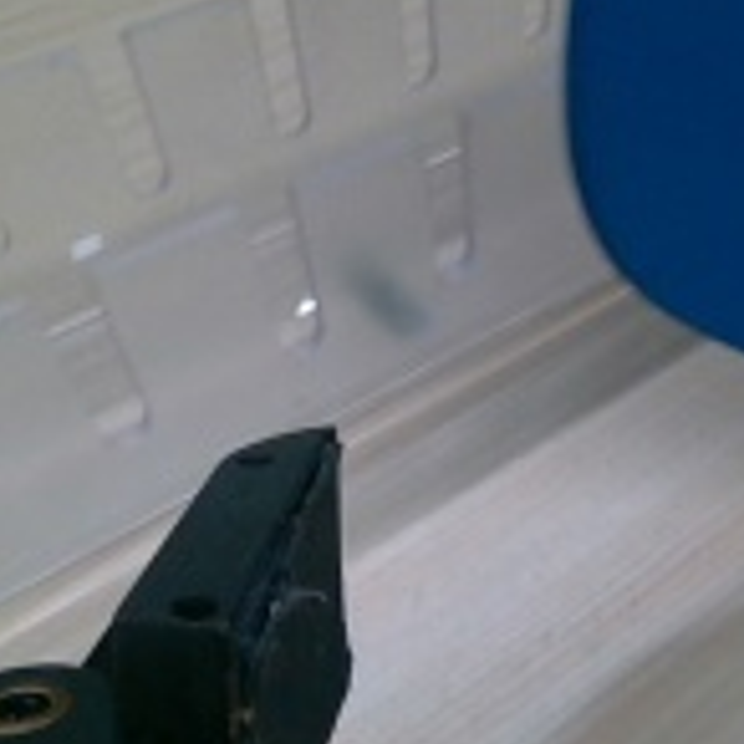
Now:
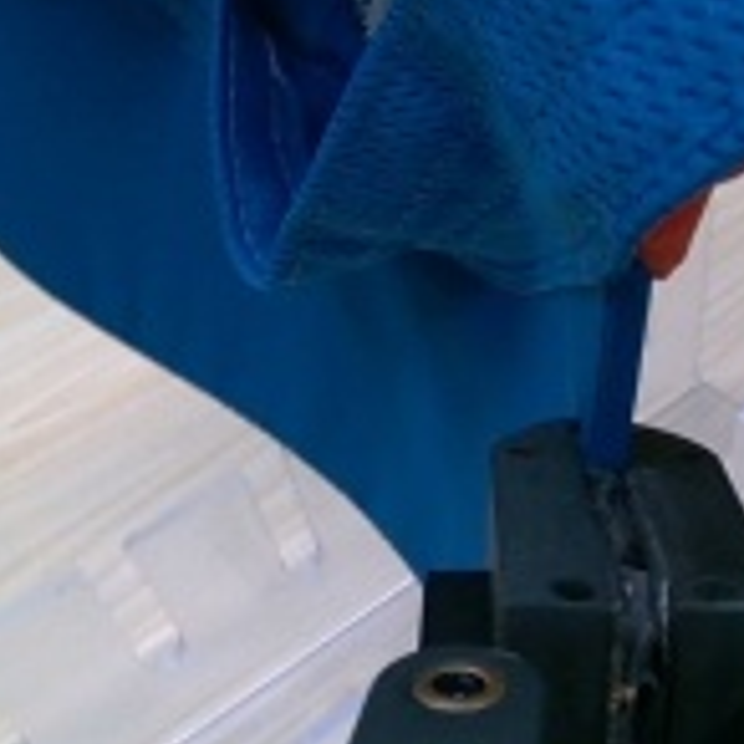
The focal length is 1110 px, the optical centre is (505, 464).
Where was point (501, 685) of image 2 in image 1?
on the gripper
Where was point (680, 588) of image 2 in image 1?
on the gripper
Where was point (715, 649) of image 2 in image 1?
on the gripper
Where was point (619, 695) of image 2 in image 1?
on the gripper
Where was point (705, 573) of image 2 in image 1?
on the gripper
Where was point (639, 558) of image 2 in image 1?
on the gripper
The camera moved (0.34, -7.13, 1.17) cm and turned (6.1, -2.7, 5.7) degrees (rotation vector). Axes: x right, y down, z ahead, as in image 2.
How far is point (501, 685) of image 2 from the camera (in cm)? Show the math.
Match in image 1: it moves with the camera, so can't triangulate
Depth ≈ 7.3 cm
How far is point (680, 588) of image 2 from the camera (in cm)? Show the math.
Match in image 1: it moves with the camera, so can't triangulate
Depth ≈ 8.2 cm
